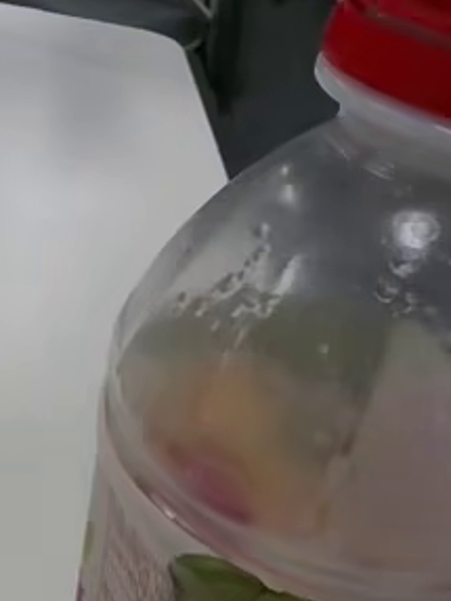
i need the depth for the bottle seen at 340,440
It's about 8.3 centimeters away.

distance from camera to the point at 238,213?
Roughly 9.4 centimeters.

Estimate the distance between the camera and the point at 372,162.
The depth is 8.6 centimeters.

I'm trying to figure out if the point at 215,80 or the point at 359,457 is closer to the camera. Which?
Closer: the point at 359,457

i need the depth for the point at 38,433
Estimated at 31.3 centimeters.

